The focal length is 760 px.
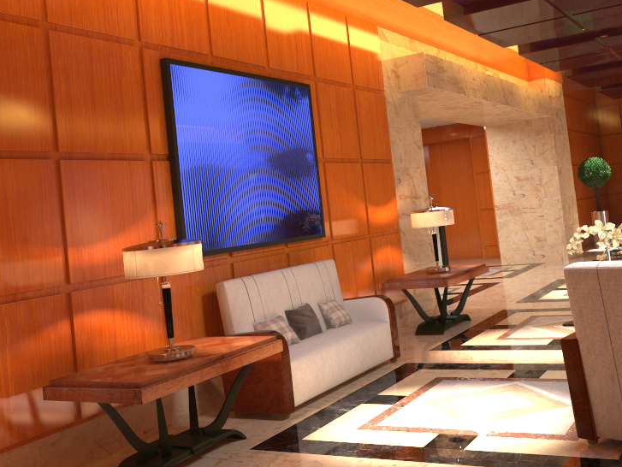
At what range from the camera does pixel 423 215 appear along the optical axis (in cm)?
783

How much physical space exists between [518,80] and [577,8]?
5.94 metres

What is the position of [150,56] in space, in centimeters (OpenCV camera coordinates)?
(-114, -126, 534)

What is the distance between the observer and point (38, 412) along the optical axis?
4392 mm

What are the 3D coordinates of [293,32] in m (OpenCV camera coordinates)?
(-0.16, -1.89, 7.03)

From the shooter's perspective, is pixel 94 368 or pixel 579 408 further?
pixel 94 368

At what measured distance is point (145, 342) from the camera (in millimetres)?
5129

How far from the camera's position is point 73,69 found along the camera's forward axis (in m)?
4.74

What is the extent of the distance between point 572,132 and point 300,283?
1288cm

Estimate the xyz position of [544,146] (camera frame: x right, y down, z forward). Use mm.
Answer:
(4475, -1658, 14303)

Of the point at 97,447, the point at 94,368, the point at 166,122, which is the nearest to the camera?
the point at 94,368

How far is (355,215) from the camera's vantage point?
7789 millimetres

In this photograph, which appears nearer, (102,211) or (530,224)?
(102,211)

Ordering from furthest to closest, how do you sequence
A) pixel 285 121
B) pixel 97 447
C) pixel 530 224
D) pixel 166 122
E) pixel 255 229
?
pixel 530 224, pixel 285 121, pixel 255 229, pixel 166 122, pixel 97 447

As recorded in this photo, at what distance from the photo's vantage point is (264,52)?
6587mm

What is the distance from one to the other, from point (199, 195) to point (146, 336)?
3.63ft

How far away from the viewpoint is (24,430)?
431 cm

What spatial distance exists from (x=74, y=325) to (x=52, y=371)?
294 millimetres

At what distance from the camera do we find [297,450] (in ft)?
14.9

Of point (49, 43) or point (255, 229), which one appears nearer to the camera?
point (49, 43)

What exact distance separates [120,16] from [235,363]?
247 centimetres

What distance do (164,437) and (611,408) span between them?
2.36 m

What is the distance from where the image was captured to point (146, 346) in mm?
5139
